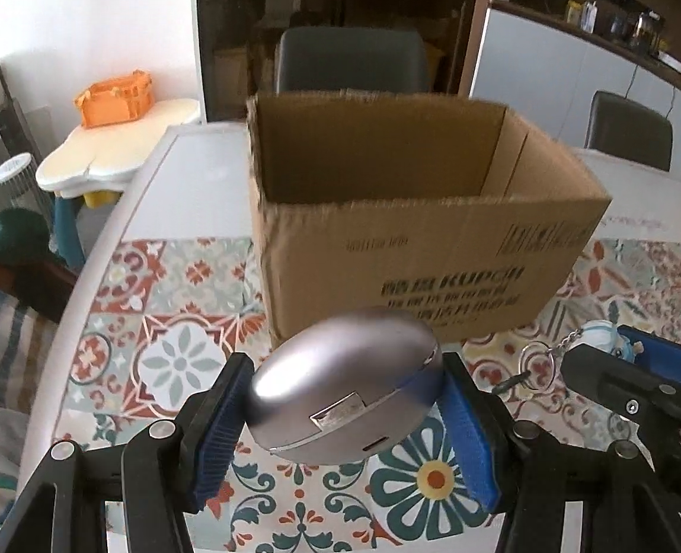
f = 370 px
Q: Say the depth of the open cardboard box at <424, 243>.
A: Somewhere near 0.19 m.
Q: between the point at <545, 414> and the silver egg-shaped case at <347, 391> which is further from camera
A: The point at <545, 414>, I'd say.
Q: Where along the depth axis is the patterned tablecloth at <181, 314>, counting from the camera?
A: Approximately 0.30 m.
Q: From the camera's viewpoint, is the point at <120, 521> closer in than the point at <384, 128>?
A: Yes
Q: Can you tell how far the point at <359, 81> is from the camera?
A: Somewhere near 0.79 m.
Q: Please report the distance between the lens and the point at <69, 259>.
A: Approximately 1.12 m.
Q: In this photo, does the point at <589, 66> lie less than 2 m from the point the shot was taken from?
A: Yes
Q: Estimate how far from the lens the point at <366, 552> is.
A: It's 0.18 m away.
